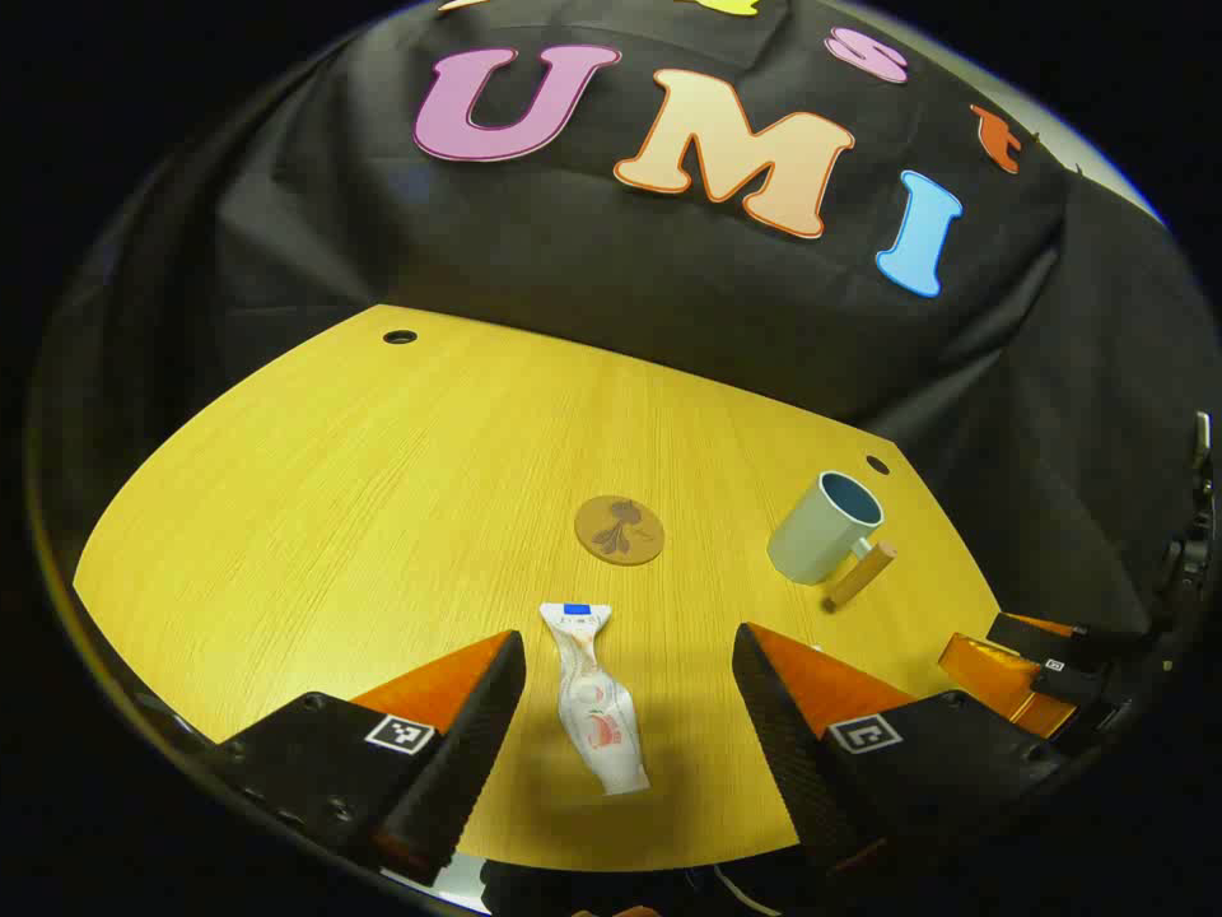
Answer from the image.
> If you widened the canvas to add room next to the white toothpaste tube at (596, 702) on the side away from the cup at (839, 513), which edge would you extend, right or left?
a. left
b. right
a.
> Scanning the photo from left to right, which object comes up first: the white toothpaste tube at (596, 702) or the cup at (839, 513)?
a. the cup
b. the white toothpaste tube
b.
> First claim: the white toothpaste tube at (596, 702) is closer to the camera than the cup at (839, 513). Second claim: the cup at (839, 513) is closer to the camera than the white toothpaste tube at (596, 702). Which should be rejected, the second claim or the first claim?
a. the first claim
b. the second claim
b.
